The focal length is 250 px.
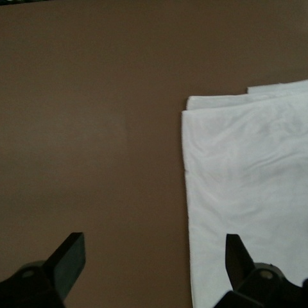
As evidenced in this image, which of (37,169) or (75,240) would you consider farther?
(37,169)

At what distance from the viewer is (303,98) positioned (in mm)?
451

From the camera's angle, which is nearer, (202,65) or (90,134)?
(202,65)

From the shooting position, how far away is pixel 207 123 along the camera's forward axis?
473 mm

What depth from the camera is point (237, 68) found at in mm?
465

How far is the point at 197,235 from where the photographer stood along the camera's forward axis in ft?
1.61

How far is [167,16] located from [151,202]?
362 mm

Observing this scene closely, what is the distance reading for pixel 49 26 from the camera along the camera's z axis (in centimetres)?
49.5

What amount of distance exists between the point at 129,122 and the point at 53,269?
1.297ft

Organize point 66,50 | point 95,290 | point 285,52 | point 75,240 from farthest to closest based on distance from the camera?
point 95,290 → point 66,50 → point 285,52 → point 75,240

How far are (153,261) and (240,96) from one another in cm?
37.8

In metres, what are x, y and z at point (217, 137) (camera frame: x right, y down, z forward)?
(0.124, -0.033, 0.474)

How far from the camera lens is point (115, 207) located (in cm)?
51.5

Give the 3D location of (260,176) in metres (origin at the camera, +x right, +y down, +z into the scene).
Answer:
(0.208, 0.045, 0.473)

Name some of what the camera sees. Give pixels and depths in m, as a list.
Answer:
- cloth (271, 161): 0.468 m

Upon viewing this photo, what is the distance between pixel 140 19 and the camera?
476 mm

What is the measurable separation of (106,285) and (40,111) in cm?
38.9

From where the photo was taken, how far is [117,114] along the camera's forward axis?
497 millimetres
